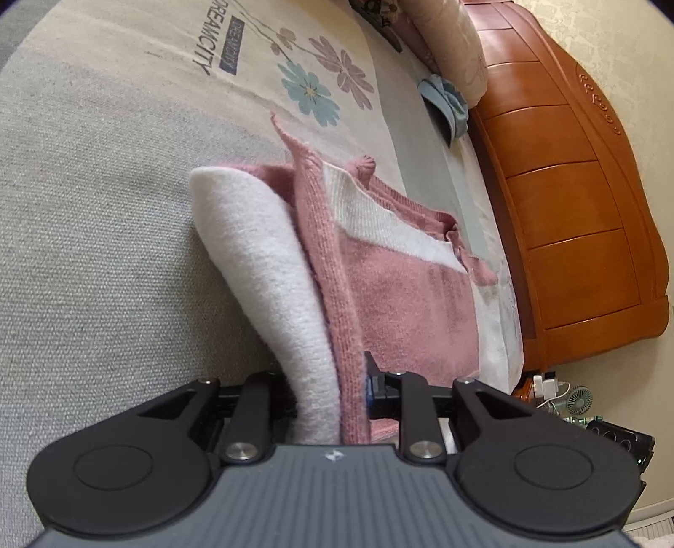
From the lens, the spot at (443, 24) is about 57.5cm away.
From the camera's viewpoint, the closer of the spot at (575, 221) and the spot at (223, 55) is the spot at (223, 55).
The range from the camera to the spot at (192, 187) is 10.1cm.
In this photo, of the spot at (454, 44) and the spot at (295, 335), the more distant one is the spot at (454, 44).
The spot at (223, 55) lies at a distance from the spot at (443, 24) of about 76.7cm.
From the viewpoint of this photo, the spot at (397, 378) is 10.5cm away.
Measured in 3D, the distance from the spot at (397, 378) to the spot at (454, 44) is 94.5cm.
